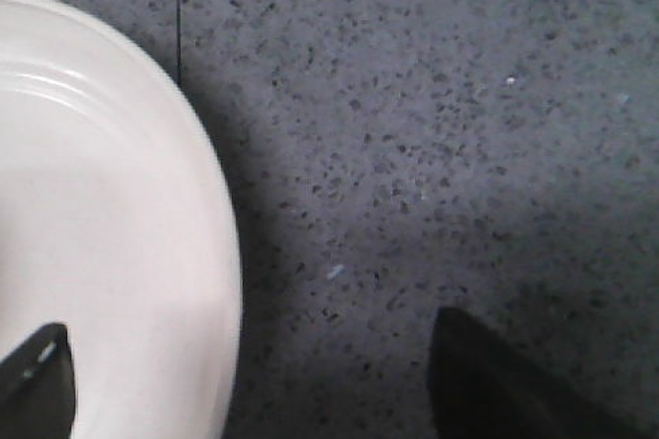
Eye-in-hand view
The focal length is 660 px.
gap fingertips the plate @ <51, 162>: 107 mm
